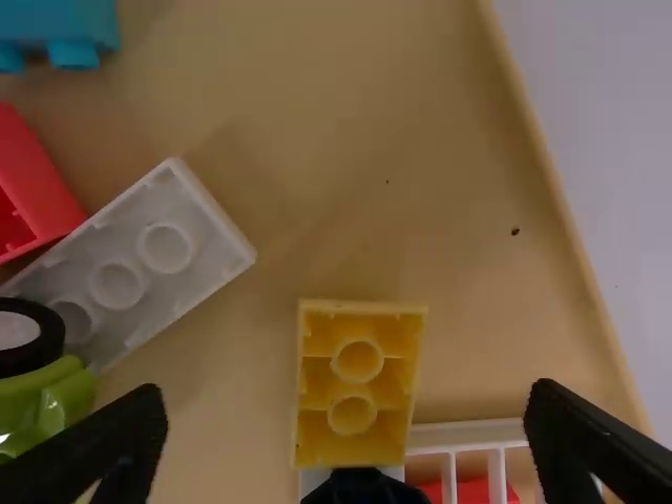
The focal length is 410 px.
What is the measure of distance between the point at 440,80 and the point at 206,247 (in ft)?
0.243

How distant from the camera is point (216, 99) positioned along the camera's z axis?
0.103m

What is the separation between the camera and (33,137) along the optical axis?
0.099m

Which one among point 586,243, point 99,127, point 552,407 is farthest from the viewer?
point 586,243

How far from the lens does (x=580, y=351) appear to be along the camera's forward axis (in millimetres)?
132

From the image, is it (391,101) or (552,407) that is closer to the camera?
(552,407)

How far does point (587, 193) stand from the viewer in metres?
0.123

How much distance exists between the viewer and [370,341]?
0.103 m

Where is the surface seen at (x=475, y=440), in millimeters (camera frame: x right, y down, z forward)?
(43, 61, 135)

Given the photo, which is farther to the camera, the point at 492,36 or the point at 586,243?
the point at 586,243

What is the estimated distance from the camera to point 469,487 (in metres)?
0.143

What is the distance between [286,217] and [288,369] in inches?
1.87

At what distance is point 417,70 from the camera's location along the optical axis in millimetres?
105

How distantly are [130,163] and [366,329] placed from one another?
0.075m

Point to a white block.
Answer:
[143, 264]

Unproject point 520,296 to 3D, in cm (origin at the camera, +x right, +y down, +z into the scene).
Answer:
(5.4, 1.3, 12.6)

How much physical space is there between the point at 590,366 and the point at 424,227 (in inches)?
2.97

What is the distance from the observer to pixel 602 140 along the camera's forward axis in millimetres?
119
